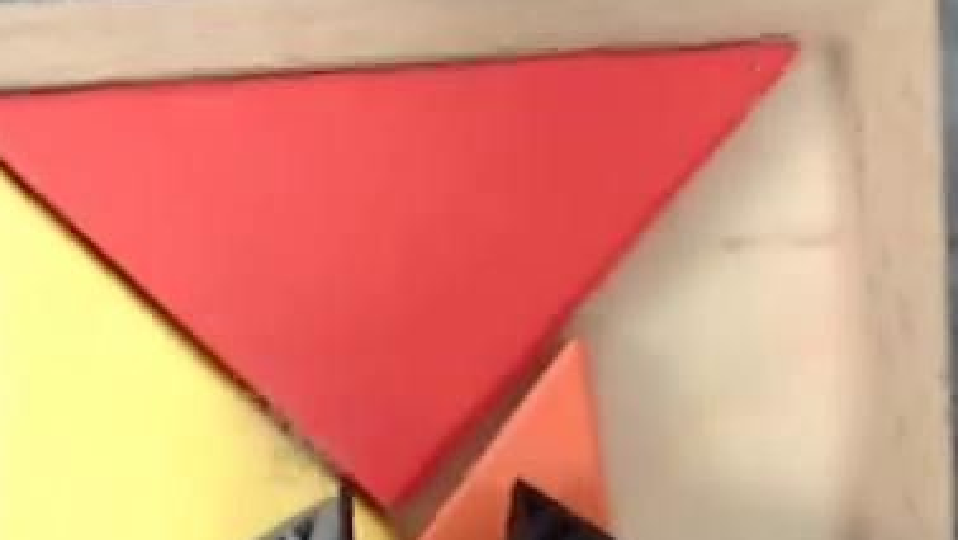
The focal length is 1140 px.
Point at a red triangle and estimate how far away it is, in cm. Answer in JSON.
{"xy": [378, 244], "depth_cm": 13.0}
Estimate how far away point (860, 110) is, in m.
0.128
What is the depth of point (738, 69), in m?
0.129
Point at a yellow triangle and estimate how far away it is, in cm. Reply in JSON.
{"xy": [100, 475], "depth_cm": 13.3}
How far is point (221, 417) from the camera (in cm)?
13.2
